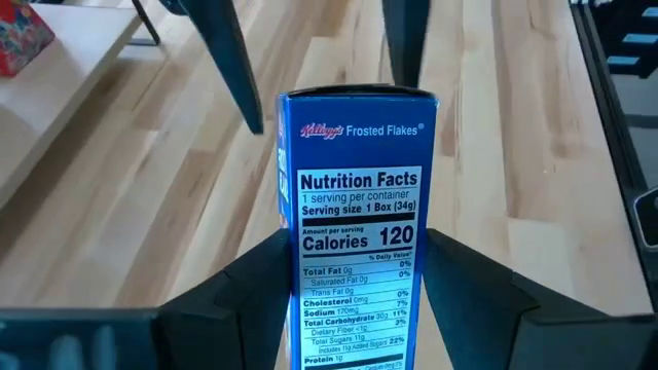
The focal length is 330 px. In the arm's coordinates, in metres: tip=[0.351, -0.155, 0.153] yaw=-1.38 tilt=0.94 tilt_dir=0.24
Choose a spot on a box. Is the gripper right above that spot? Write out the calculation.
Box: pixel (355, 221)
Spot straight below the gripper: (362, 245)
Offset right in the image ~ -0.002 m
Offset up in the image ~ 0.000 m
Image right, in the arm's axes = (cos(yaw), sin(yaw)) = (cos(-1.38), sin(-1.38)) = (0.190, -0.982)
Image up, in the arm's axes = (-sin(yaw), cos(yaw)) = (0.982, 0.190)
Move = offset right * image right + offset up * image up = -0.002 * (0.190, -0.982) + 0.000 * (0.982, 0.190) = (0.000, 0.002) m
Target = tip + move = (0.351, -0.155) + (0.000, 0.002) = (0.351, -0.153) m
Distance to move = sqrt(0.000**2 + 0.002**2) = 0.002 m
Lined up (within 0.02 m)? 0.002 < 0.02, so yes
